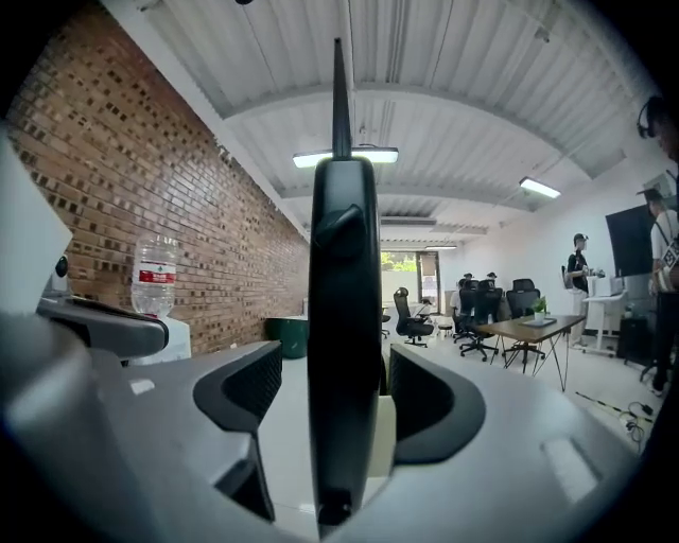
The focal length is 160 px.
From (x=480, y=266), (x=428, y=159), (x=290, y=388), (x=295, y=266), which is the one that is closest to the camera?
(x=290, y=388)

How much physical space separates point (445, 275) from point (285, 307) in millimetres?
4220

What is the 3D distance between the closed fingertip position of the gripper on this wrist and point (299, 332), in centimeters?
196.4

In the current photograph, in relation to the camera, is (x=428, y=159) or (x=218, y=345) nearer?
(x=218, y=345)

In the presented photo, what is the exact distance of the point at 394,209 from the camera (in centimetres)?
304.3

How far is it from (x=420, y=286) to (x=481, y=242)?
216.2cm

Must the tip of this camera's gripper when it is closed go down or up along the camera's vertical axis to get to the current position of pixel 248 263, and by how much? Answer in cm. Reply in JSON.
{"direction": "up", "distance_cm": 7.9}

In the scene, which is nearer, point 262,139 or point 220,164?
point 220,164

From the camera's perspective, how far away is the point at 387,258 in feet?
13.404

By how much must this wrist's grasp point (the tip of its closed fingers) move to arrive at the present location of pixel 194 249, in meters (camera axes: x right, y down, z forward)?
(-1.022, -0.169, 0.812)

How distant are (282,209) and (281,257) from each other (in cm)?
76.4

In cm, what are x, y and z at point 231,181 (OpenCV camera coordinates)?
(-99.8, -79.1, 124.0)

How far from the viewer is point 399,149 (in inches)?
62.71

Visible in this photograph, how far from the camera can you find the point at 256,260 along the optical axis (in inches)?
68.56

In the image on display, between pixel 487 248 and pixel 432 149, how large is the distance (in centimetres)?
343.0

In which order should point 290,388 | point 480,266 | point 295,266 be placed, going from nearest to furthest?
point 290,388
point 295,266
point 480,266

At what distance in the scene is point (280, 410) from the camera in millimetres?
921

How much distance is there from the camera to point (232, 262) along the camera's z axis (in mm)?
1348

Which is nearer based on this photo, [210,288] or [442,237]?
[210,288]

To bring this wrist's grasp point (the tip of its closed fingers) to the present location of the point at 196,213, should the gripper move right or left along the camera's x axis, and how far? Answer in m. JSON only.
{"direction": "left", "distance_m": 1.024}

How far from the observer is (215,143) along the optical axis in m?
0.949

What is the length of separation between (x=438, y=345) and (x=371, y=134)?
3076 mm

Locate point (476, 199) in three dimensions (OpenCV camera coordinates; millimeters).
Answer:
(2391, -1140, 2131)

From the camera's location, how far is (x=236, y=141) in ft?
3.876

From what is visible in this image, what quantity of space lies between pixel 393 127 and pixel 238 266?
2131 millimetres

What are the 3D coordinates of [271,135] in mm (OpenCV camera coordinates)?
(-729, -1422, 1377)

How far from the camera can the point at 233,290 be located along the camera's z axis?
135.4cm
